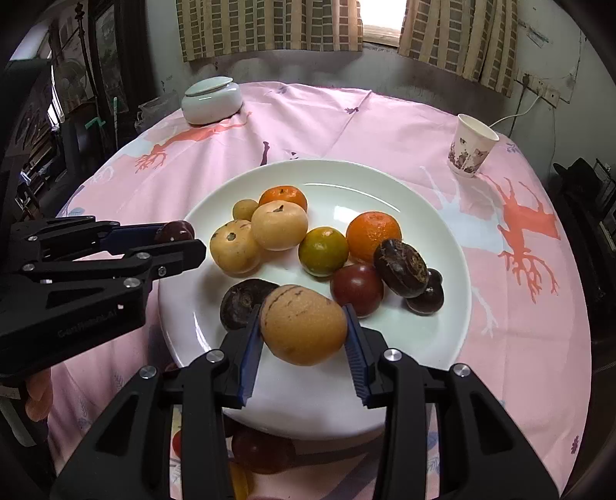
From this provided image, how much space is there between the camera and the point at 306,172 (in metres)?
0.25

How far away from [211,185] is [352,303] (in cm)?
22.2

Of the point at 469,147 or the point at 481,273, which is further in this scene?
the point at 469,147

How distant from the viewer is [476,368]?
0.456 ft

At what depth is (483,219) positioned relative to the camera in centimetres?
23.1

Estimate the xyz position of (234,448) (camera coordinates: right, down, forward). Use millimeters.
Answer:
(-43, 121, 102)

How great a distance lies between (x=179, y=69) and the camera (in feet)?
3.12

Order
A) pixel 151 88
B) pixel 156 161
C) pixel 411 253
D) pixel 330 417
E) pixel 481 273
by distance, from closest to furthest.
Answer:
pixel 330 417 < pixel 411 253 < pixel 481 273 < pixel 156 161 < pixel 151 88

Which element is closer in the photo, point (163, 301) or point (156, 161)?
point (163, 301)

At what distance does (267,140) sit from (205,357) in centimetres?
33.5

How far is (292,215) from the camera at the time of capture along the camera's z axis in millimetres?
166

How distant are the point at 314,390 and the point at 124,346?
17.3cm

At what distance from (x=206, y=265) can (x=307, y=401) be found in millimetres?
142

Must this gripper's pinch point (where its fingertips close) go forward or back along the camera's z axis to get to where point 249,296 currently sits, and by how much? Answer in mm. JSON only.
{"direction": "forward", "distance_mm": 32}

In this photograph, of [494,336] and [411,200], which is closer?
[494,336]

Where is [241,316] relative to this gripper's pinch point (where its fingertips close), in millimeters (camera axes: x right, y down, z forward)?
(-45, 8, 25)

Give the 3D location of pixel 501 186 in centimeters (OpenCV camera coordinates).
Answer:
(31.3, -10.3, 26.9)

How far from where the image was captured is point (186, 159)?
329mm

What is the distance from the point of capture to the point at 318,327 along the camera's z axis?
9.1cm

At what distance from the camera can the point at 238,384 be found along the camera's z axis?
0.07 meters

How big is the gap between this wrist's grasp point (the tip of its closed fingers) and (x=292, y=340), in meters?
0.04

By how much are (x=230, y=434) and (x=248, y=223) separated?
0.16 meters

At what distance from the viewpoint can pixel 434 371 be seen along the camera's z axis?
0.07m

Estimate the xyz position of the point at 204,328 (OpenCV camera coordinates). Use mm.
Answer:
(-79, 60, 168)

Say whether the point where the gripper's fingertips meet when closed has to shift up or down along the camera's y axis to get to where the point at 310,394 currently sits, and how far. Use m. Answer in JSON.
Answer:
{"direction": "down", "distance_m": 0.061}

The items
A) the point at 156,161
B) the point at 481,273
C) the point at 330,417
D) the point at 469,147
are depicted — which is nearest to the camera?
the point at 330,417

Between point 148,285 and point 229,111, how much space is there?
18.10 inches
